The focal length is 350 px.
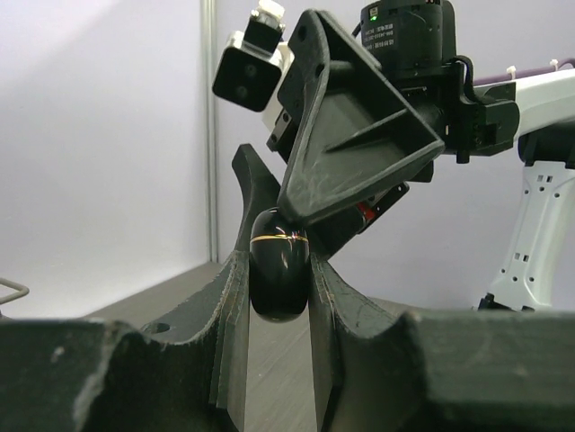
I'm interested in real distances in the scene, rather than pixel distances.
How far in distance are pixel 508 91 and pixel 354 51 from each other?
0.192 m

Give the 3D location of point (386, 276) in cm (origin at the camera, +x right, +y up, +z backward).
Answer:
(24.0, -14.3, -86.1)

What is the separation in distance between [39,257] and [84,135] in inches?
10.24

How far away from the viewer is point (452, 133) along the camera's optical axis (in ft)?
0.901

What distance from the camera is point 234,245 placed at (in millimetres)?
1089

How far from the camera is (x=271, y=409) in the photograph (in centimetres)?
47.2

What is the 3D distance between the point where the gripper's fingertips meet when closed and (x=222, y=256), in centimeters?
99.6

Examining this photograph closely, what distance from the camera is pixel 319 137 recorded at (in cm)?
14.1

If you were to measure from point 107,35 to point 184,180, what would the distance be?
0.388 m

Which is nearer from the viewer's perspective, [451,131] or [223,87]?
[223,87]

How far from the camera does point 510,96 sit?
28.8 cm

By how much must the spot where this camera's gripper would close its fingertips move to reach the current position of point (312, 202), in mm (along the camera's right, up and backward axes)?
(12, 23, 27)

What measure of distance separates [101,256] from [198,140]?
0.415m

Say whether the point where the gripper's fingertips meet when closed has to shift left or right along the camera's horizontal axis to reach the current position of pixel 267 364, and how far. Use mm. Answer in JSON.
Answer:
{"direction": "left", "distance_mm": 31}

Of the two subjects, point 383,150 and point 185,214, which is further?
point 185,214

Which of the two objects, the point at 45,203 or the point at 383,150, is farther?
the point at 45,203

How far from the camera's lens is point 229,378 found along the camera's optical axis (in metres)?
0.083

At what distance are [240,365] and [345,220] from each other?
0.128 m

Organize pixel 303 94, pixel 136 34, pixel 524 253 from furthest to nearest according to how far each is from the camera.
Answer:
pixel 136 34
pixel 524 253
pixel 303 94

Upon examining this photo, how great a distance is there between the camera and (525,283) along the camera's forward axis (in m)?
0.441

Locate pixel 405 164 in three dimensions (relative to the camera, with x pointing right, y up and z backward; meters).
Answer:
(0.048, 0.022, -0.145)

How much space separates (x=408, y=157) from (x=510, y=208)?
2.294 feet

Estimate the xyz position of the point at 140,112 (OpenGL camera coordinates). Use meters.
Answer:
(-0.354, 0.251, -0.839)

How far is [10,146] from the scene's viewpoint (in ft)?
2.020

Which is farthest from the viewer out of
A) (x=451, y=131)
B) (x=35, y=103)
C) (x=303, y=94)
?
(x=35, y=103)

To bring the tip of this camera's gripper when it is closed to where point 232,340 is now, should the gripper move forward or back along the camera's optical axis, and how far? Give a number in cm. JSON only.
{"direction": "back", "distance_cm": 6.3}

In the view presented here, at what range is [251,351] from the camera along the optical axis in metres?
0.618
